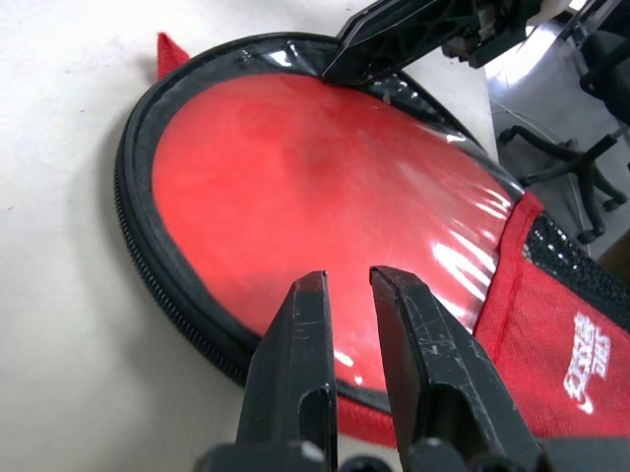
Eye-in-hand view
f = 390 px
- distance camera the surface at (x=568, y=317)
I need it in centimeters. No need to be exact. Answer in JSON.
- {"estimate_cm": 16}
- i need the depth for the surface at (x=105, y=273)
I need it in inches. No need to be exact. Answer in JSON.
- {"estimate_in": 5}
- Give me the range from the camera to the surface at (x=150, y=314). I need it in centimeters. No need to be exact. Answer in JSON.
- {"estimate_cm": 12}
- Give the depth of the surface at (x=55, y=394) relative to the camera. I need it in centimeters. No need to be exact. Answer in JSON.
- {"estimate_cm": 10}
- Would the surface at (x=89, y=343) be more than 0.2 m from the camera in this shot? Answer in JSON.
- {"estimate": false}
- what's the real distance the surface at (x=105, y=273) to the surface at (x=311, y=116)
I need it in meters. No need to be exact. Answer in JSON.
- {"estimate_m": 0.11}
